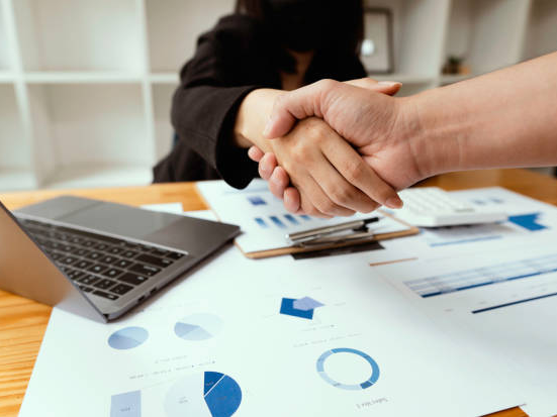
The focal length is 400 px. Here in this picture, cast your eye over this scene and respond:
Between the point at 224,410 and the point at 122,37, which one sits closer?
the point at 224,410

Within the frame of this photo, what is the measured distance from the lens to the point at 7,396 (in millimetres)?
290

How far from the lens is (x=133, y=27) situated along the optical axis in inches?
70.5

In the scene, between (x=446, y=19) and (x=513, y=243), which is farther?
(x=446, y=19)

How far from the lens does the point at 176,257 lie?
477 mm

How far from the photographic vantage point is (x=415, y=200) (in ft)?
2.22

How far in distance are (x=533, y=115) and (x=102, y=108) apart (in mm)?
1882

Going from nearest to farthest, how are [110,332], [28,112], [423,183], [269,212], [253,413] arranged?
[253,413] < [110,332] < [269,212] < [423,183] < [28,112]

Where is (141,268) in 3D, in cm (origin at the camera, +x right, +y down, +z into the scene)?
(-15, 7, 45)

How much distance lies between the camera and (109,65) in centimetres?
183

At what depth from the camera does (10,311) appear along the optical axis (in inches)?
15.6

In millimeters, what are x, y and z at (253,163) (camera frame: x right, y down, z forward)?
(-41, -73, 648)

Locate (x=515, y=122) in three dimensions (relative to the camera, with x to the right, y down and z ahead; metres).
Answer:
(0.22, -0.08, 0.37)

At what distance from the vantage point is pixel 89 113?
6.11 ft

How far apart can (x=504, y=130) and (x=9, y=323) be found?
0.50 metres

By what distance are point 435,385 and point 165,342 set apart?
0.22m

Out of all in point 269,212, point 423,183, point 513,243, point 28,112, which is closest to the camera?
point 513,243

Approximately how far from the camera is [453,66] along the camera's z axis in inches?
81.7

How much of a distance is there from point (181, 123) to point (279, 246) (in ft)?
1.19

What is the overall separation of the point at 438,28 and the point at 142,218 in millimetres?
1739

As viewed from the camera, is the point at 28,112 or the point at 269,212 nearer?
the point at 269,212

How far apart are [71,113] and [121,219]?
4.97 feet

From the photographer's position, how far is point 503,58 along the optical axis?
204 centimetres
